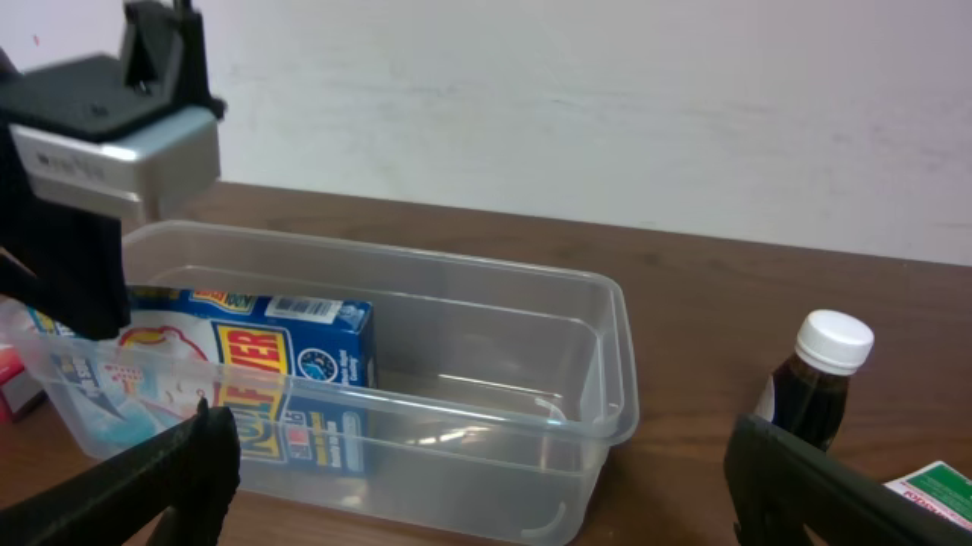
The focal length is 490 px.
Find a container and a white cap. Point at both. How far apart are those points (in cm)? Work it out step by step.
Container: pixel (474, 455), depth ≈ 21.7 cm
White cap: pixel (836, 338), depth ≈ 23.8 cm
Gap across the image ≈ 18.2 cm
Depth gap = 23.8 − 21.7 = 2.1 cm
Distance = √(gap across the image² + depth gap²) = √(18.2² + 2.1²) = 18.3 cm
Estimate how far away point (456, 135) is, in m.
0.585
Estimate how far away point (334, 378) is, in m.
0.240
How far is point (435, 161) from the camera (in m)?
0.604
